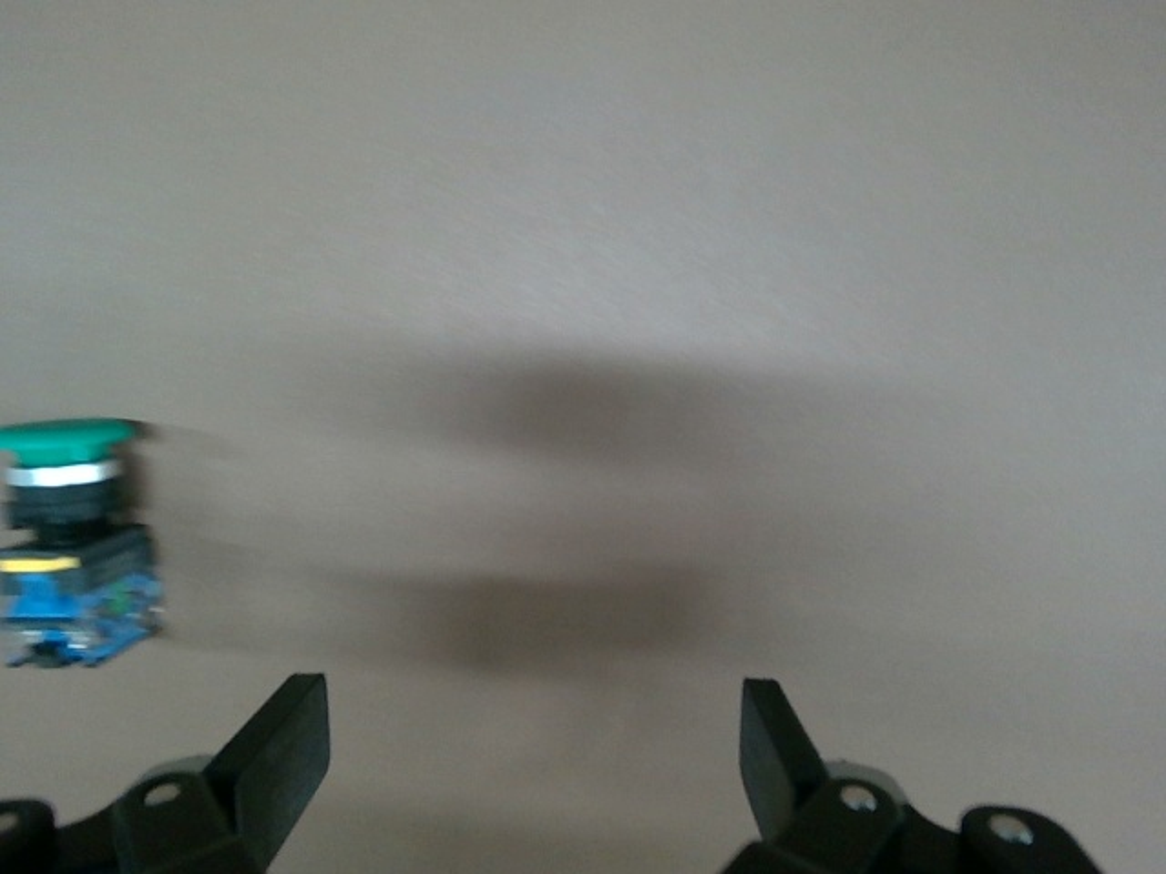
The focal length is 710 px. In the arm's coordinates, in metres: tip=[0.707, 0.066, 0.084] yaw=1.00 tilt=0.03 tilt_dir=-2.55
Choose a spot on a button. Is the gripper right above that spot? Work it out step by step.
Button: at (73, 536)
Where the gripper would land: (561, 588)
Offset right in the image ≈ -0.154 m
Offset up in the image ≈ 0.023 m
Image right, in the arm's axes = (cos(yaw), sin(yaw)) = (cos(1.00), sin(1.00)) = (0.540, 0.841)
Image up, in the arm's axes = (-sin(yaw), cos(yaw)) = (-0.841, 0.540)
Move = offset right * image right + offset up * image up = -0.154 * (0.540, 0.841) + 0.023 * (-0.841, 0.540) = (-0.103, -0.117) m
New position = tip + move = (0.707, 0.066) + (-0.103, -0.117) = (0.604, -0.051) m
Distance to move = sqrt((-0.103)^2 + (-0.117)^2) = 0.156 m
Lined up (within 0.02 m)? 0.156 >= 0.02, so no
